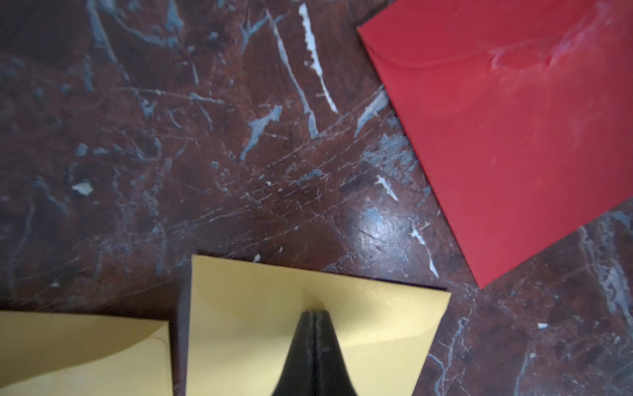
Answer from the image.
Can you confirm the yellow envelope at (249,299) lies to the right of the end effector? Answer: no
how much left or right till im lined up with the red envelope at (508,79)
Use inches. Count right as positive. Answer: 2.6
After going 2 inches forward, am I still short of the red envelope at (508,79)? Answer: no
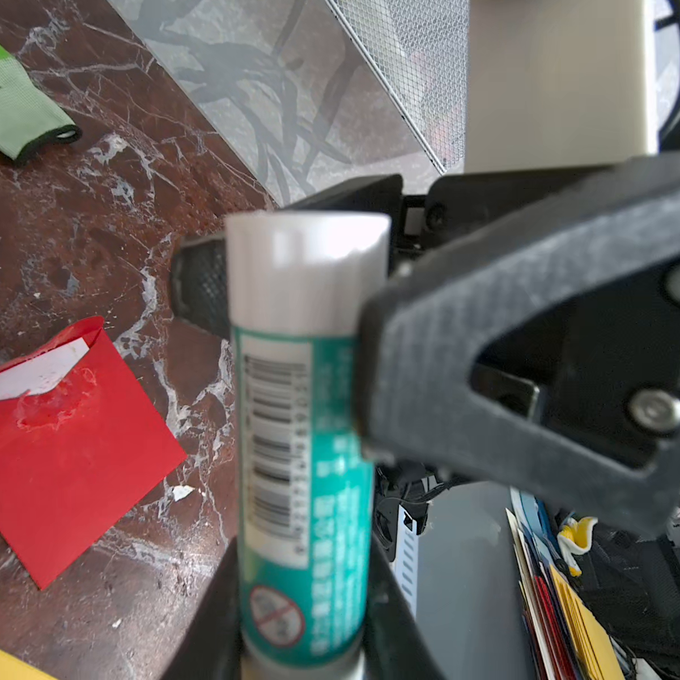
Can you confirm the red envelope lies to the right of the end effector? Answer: no
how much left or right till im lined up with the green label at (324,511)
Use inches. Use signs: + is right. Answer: 0.1
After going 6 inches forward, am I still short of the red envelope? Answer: no
